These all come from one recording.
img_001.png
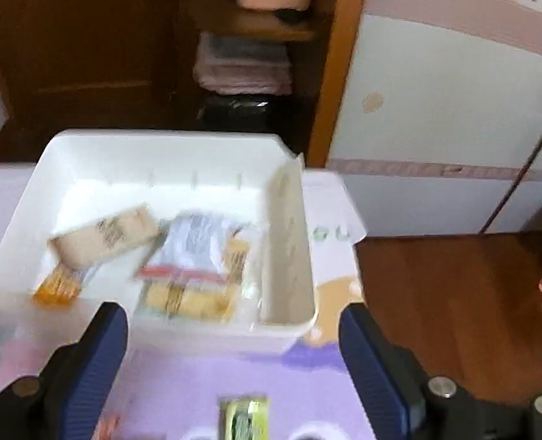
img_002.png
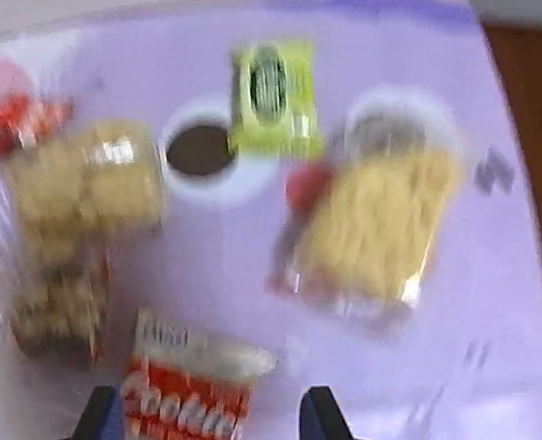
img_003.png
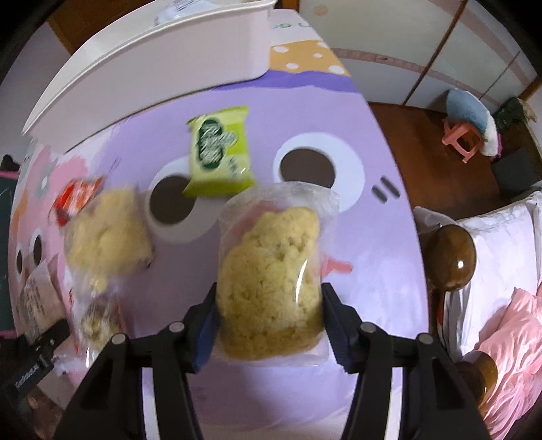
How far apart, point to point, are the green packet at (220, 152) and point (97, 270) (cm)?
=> 12.7 centimetres.
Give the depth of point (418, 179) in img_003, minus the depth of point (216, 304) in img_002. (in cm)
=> 61.9 centimetres.
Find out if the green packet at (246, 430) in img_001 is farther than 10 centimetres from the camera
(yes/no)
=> Yes.
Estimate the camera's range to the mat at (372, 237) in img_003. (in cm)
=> 13.1 centimetres.
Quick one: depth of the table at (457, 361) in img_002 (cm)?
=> 22.3 centimetres.
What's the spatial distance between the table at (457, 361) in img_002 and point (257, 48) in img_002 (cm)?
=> 19.5 centimetres.
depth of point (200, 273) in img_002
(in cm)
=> 24.5 centimetres.
